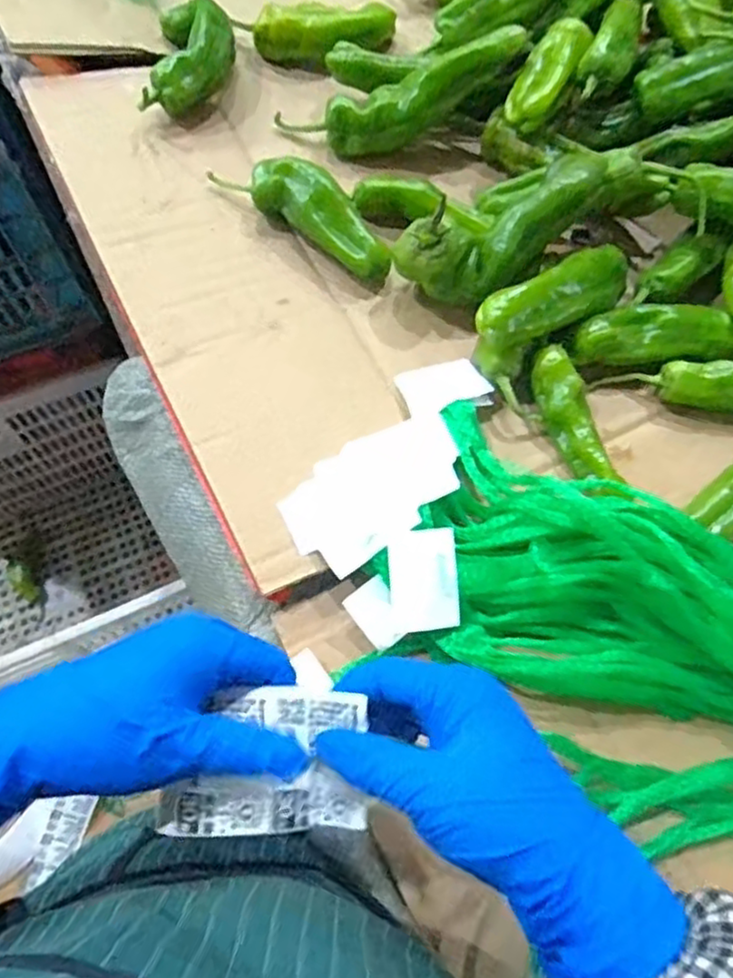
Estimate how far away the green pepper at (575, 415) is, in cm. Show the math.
Endpoints: (547, 346), (601, 479)
True size ≈ 10.0 cm
Size in the image = √((601 − 547)² + (479 − 346)²) = 144 px
Focal length ≈ 710 px
Depth = focal length × true size ÷ size in the image = 710 × 10.0 ÷ 144 = 49.3 cm
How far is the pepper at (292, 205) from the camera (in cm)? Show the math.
Endpoints: (208, 172), (379, 288)
True size ≈ 15.9 cm
Size in the image = √((379 − 208)² + (288 − 172)²) = 207 px
Depth = focal length × true size ÷ size in the image = 710 × 15.9 ÷ 207 = 54.5 cm
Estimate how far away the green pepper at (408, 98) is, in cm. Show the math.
Endpoints: (279, 127), (527, 32)
True size ≈ 21.4 cm
Size in the image = √((527 − 279)² + (127 − 32)²) = 266 px
Depth = focal length × true size ÷ size in the image = 710 × 21.4 ÷ 266 = 57.1 cm
